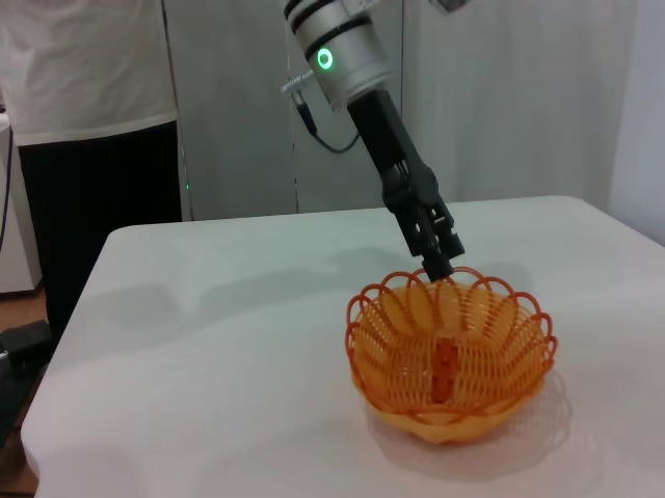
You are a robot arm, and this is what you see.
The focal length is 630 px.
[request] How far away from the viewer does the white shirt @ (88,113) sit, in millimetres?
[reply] 952 millimetres
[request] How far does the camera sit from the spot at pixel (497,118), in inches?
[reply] 49.4 inches
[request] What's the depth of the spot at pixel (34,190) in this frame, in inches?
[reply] 38.8 inches
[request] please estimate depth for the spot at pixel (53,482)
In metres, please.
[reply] 0.367 metres
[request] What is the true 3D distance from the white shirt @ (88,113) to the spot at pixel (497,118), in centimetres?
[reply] 75.4 centimetres
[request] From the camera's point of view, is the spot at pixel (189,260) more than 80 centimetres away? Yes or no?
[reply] No
